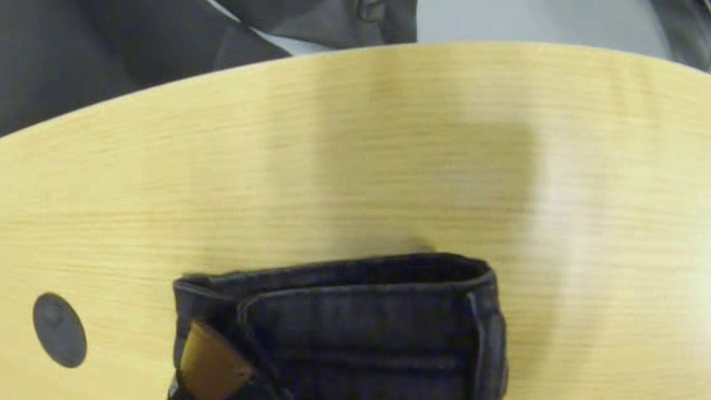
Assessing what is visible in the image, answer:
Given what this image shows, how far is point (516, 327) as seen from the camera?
13.2 centimetres

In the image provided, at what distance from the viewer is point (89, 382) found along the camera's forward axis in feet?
0.56

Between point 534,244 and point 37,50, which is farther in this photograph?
point 37,50

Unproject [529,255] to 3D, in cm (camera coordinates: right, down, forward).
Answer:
(6.1, 1.7, 13.1)

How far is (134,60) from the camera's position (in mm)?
431

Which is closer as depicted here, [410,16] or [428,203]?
[428,203]

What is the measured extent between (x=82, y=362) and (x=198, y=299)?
108 mm

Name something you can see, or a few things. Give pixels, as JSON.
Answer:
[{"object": "waist", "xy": [349, 307]}]

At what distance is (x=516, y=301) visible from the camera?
132mm

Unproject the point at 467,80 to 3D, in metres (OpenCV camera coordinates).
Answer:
(0.041, -0.045, 0.133)

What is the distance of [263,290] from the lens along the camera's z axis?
13.8 centimetres

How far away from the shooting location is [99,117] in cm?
15.9

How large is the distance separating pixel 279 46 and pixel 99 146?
29.85 inches

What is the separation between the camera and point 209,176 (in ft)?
0.49

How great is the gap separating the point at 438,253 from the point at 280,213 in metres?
0.06

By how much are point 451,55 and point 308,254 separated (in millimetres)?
95

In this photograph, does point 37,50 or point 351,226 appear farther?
point 37,50

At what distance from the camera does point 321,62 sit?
141 mm
